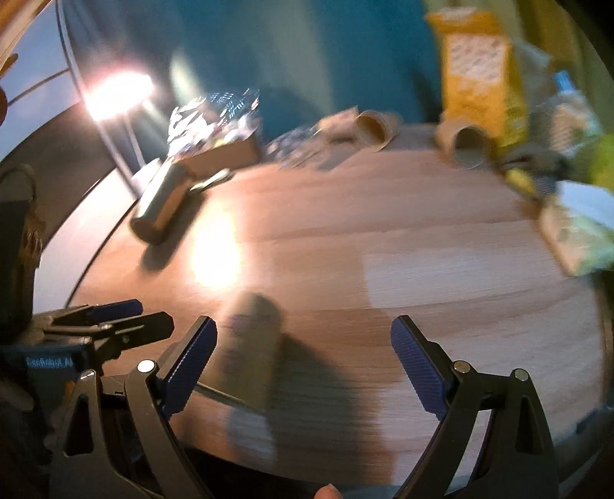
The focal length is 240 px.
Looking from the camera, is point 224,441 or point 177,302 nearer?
point 224,441

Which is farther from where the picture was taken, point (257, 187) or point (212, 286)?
point (257, 187)

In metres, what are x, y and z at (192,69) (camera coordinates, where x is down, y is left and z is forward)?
(-0.428, 0.262, 0.384)

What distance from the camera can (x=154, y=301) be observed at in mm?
265

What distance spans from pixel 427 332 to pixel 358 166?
283 millimetres

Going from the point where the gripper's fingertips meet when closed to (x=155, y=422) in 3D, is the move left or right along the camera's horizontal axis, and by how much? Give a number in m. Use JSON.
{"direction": "left", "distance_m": 0.043}

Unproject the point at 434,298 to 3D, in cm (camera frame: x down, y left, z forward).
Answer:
(4.1, -11.3, 18.1)

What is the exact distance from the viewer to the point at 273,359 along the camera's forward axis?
0.184 meters

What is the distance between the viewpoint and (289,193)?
0.352m

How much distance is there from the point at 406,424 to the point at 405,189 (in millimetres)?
274

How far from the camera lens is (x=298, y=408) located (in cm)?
15.1

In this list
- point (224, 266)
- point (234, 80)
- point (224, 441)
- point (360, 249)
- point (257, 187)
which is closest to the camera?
point (224, 441)

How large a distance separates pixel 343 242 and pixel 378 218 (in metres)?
0.054

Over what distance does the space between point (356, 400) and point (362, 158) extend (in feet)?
1.194

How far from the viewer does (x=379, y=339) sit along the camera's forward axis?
0.173 metres

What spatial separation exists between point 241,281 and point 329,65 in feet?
1.533

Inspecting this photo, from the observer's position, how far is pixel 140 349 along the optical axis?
0.711ft

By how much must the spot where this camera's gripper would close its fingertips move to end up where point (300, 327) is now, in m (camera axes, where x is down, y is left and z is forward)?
(0.029, 0.005, 0.071)

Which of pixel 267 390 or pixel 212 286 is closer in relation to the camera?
pixel 267 390

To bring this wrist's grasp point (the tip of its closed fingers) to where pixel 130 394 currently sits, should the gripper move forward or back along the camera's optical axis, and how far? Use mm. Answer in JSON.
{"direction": "back", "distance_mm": 79}

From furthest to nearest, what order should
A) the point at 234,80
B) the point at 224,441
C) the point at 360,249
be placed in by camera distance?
the point at 234,80
the point at 360,249
the point at 224,441

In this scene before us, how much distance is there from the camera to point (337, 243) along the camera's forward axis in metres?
0.256

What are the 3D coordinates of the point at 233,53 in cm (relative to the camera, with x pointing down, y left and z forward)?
(-44.1, 15.6, 37.0)

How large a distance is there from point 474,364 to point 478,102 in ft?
1.207

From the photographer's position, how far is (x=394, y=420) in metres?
0.127

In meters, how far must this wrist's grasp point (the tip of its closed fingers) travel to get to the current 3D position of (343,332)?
0.071

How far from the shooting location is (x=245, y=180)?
16.82 inches
